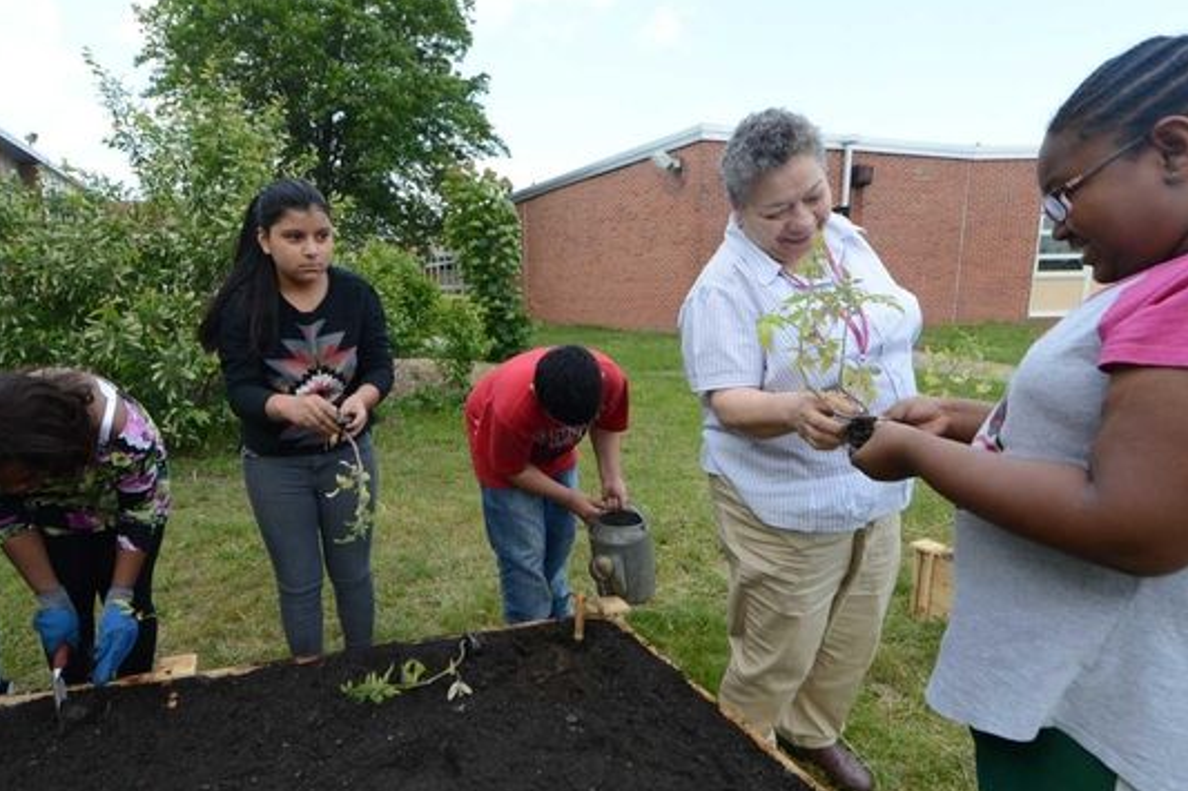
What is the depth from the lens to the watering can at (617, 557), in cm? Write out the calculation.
Opposite edges: (632, 508), (632, 606)
Physical span across the view: about 29.2 cm
Span in pixels = 606 - 508 = 98 px
Focal length: about 790 px
Distance = focal length * physical span / span in pixels = 790 * 29.2 / 98 = 235.4 cm
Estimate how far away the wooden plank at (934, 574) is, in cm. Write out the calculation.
Opposite edges: (930, 538), (931, 620)
Physical span across the view: about 33.8 cm
Span in pixels = sqrt((931 - 930)^2 + (620 - 538)^2) = 82 px
Distance = focal length * physical span / span in pixels = 790 * 33.8 / 82 = 325.6 cm
